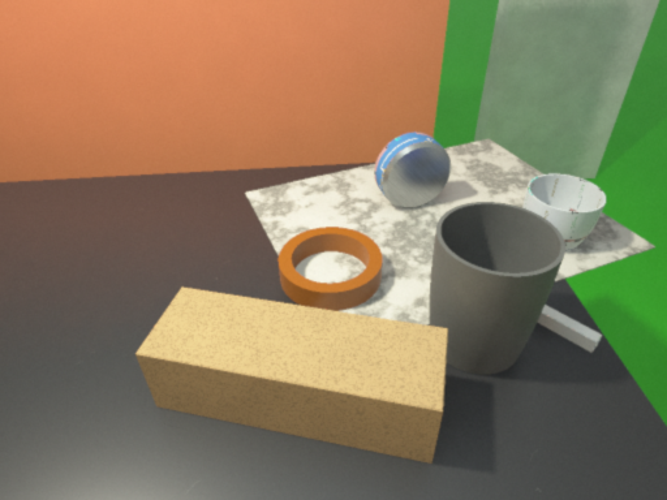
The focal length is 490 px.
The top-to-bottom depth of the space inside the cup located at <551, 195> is 48 mm.
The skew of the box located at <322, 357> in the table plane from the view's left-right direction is 13 degrees.
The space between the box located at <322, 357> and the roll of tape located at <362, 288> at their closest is 56 mm.
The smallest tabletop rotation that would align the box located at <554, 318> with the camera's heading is 43 degrees.
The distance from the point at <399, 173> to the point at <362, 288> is 161 mm.
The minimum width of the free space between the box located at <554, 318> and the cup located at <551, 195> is 92 mm.
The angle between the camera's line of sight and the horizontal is 38 degrees.
